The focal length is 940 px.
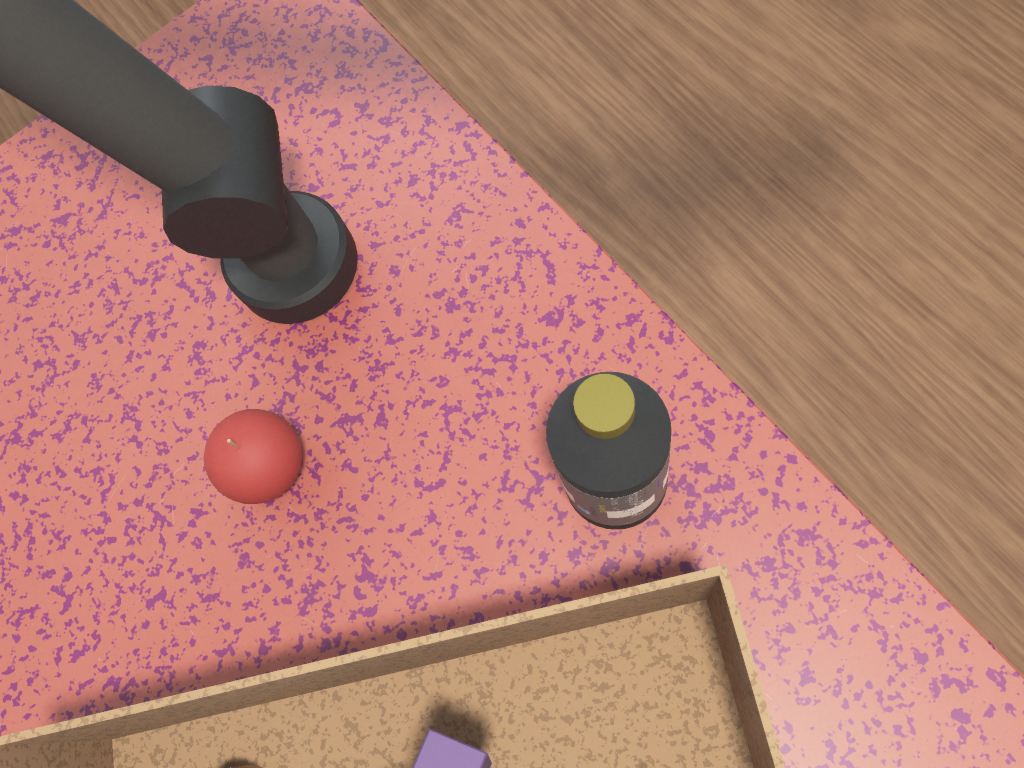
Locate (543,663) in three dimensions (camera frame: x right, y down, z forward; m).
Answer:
(0.020, 0.174, 0.582)

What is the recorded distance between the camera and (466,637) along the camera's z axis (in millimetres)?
490

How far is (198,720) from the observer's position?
600 millimetres

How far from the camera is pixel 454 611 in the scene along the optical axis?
603mm

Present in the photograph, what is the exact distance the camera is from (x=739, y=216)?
140.8 centimetres

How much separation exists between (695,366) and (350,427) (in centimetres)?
24.2

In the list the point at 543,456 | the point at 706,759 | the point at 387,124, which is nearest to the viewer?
the point at 706,759

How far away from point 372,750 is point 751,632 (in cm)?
24.5

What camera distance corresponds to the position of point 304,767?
1.909 feet

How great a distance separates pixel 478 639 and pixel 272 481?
18.1 centimetres

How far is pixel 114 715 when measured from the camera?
491 mm

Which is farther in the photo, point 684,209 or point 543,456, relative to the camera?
point 684,209

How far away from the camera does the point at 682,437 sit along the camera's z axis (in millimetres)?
619

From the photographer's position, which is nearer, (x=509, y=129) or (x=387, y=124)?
(x=387, y=124)

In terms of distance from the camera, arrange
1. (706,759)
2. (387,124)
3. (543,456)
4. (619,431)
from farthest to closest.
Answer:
(387,124), (543,456), (706,759), (619,431)

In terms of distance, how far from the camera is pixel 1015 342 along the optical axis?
4.232 ft

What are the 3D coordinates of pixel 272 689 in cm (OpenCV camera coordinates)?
(-13.5, 17.2, 52.6)

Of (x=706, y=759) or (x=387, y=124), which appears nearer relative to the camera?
(x=706, y=759)

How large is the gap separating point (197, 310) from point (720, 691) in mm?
455

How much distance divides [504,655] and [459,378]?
18.9cm

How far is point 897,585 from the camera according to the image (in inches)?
22.48

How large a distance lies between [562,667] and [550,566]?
0.207ft

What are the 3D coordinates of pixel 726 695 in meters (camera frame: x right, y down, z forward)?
(0.129, 0.187, 0.562)
